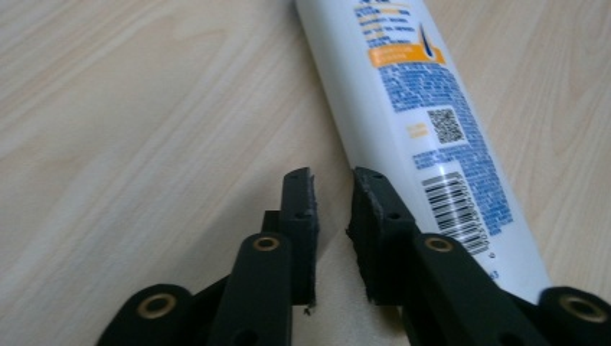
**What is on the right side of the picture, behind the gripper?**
A white bottle or tube with a printed label

**Which is nearer to the camera, would you say: the point at (201, 58) or the point at (124, 237)?**
The point at (124, 237), by the look of it.

**Distance from camera to the point at (348, 212): does it exceed 24 cm? (Y/N)**
N

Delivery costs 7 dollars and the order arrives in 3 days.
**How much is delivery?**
7 dollars

**What distance is the point at (466, 219) from the camera at?**
Looks like 9.7 cm.

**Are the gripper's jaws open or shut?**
The jaws are slightly open, with a gap between them.

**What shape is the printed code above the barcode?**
Square

**Figure out whether the point at (251, 193) or the bottle at pixel (425, 123) is nearer the camera.**
It's the bottle at pixel (425, 123).

